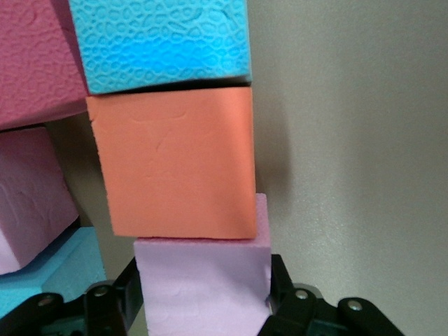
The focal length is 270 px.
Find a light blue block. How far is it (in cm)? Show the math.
Pixel: (138, 43)
Opposite edges: (80, 47), (248, 36)
Span in pixels = sqrt((248 - 80)^2 + (47 - 36)^2) = 168 px
Actual span ≈ 5.8 cm
Distance from the camera = focal length * actual span / span in pixels = 270 * 5.8 / 168 = 9.3 cm
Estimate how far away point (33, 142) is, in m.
0.15
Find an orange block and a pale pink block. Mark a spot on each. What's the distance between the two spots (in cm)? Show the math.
Orange block: pixel (176, 148), depth ≈ 10.2 cm
Pale pink block: pixel (38, 209), depth ≈ 14.6 cm
Gap across the image ≈ 8.8 cm
Depth gap = 14.6 - 10.2 = 4.4 cm
Distance = sqrt(gap across the image^2 + depth gap^2) = sqrt(8.8^2 + 4.4^2) = 9.8 cm
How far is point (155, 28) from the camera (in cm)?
9.0
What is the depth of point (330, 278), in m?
0.18
